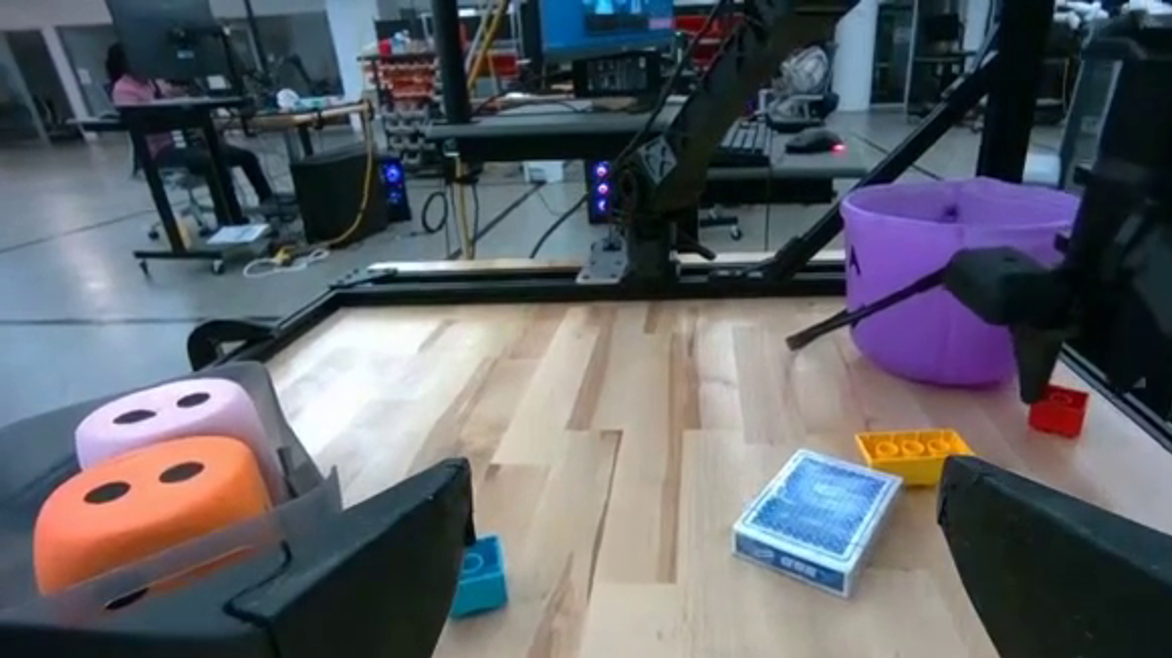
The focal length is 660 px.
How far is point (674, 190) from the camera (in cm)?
66.5
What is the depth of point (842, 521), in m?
0.351
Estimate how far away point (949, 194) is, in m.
0.587
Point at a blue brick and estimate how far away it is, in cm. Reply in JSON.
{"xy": [481, 578], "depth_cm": 32.0}
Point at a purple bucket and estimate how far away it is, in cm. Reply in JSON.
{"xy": [912, 223], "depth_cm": 45.9}
